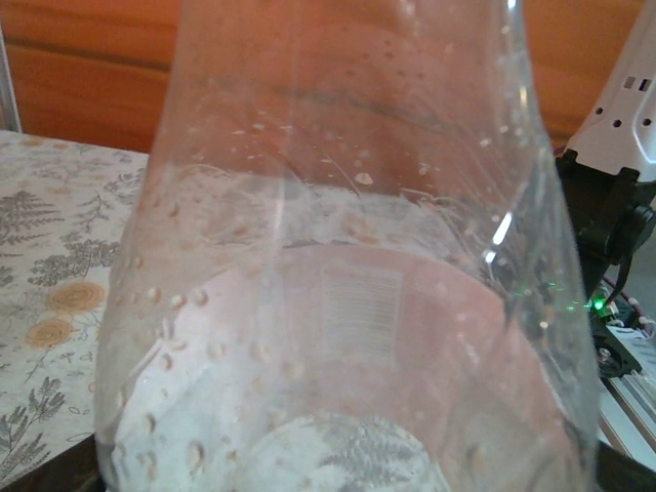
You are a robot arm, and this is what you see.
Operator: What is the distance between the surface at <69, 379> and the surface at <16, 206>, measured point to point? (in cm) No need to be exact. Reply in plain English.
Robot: About 27 centimetres, straight-line.
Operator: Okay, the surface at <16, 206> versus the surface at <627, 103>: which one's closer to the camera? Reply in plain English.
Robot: The surface at <627, 103> is closer to the camera.
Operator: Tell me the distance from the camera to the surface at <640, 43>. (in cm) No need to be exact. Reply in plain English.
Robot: I'd estimate 29 centimetres.
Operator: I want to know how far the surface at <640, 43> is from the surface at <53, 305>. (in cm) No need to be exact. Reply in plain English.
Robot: Best guess: 48 centimetres.
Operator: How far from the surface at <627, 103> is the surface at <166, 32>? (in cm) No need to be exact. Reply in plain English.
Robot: That's roughly 58 centimetres.
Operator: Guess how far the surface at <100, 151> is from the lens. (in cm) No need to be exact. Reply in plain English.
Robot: About 59 centimetres.
